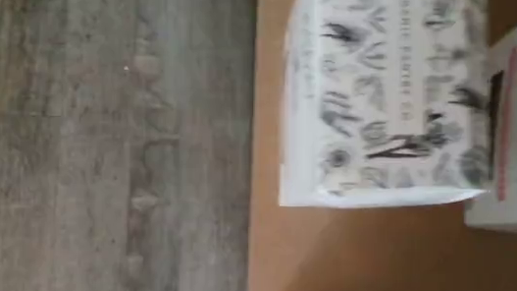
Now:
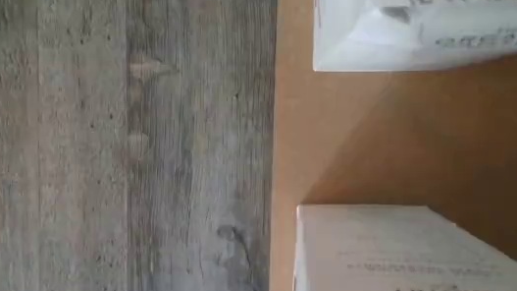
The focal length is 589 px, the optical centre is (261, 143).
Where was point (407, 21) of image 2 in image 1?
[340, 197]
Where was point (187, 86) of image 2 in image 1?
[177, 215]
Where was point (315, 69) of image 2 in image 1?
[280, 204]
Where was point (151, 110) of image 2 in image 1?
[147, 236]
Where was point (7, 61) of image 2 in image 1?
[30, 197]
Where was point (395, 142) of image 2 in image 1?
[342, 261]
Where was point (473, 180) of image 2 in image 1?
out of view
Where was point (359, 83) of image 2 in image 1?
[314, 216]
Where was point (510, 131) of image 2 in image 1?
[425, 253]
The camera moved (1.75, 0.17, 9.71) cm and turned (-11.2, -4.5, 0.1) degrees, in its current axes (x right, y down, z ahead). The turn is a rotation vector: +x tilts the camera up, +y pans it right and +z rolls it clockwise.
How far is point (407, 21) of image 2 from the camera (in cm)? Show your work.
In image 1: (340, 197)
Lens distortion: small
With the camera's turn undone = (340, 197) rotated by (11.2, 4.5, -0.1) degrees = (388, 81)
Disparity in y = 81 - 21 = 60 px
Pixels from centre = 81 - 143 = -62 px
Depth = (focal length · move down - pixels from centre · move ahead) / disparity = (589 · 0.17 - (-62) · 9.71) / 60 = (100.13 - (-602.02)) / 60 = 702.15 / 60 = 11.7 cm
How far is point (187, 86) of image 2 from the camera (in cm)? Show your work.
In image 1: (177, 215)
Lens distortion: small
With the camera's turn undone = (177, 215) rotated by (11.2, 4.5, -0.1) degrees = (224, 99)
Disparity in x = 224 - 187 = 37 px
Pixels from centre = 224 - 261 = -37 px
Depth = (focal length · move right - pixels from centre · move ahead) / disparity = (589 · 1.75 - (-37) · 9.71) / 37 = (1030.75 - (-359.27)) / 37 = 1390.02 / 37 = 37.6 cm
